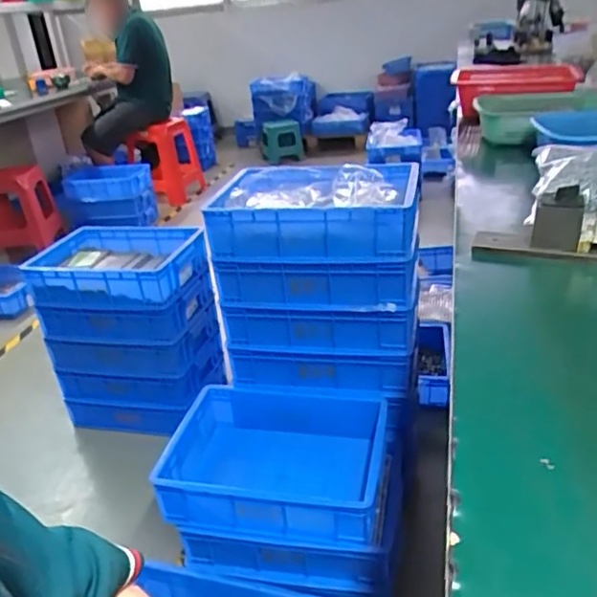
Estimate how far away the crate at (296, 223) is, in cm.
124.3
